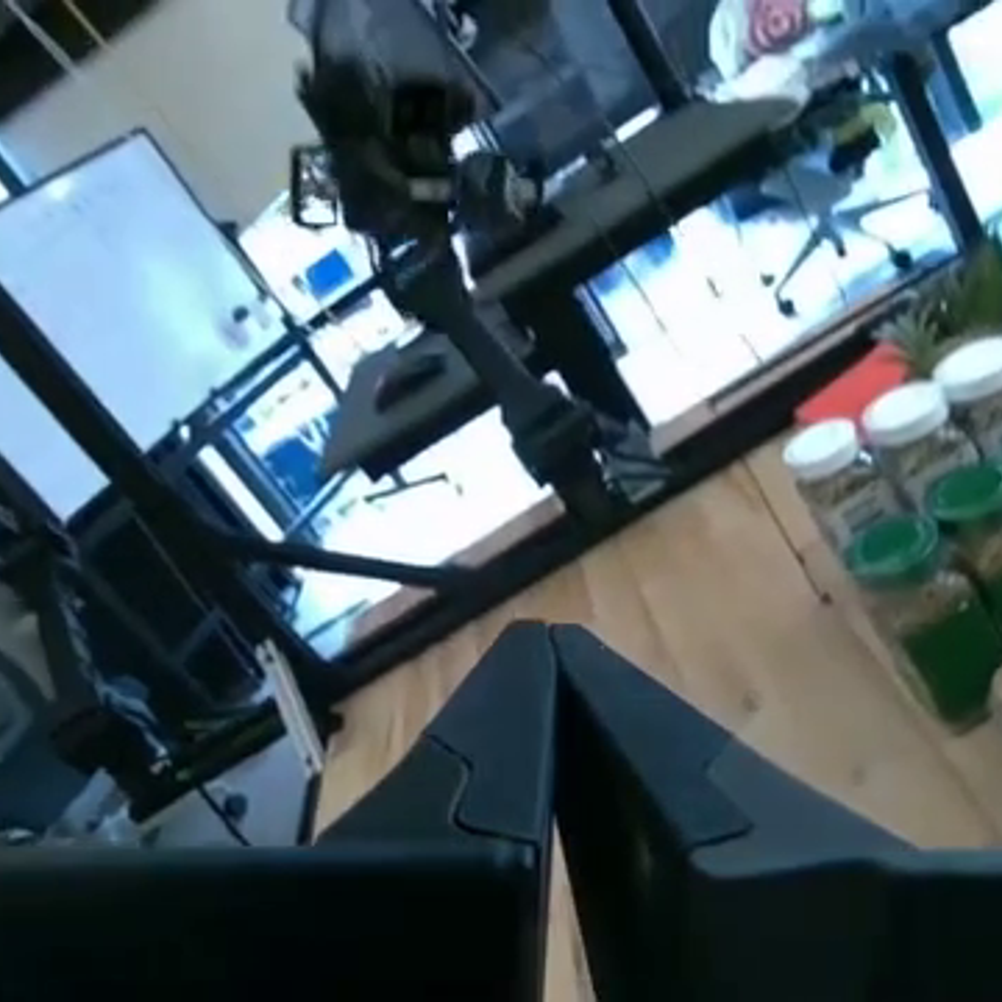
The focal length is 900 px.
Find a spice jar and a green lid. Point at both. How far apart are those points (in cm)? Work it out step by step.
Spice jar: pixel (928, 610), depth ≈ 41.9 cm
Green lid: pixel (897, 546), depth ≈ 42.2 cm
Gap in the image plane ≈ 3.3 cm
Depth gap = 42.2 - 41.9 = 0.3 cm
Distance = √(gap in the image plane² + depth gap²) = √(3.3² + 0.3²) = 3.3 cm
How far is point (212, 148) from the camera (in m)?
3.244
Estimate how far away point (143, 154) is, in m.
3.181
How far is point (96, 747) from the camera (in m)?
1.000
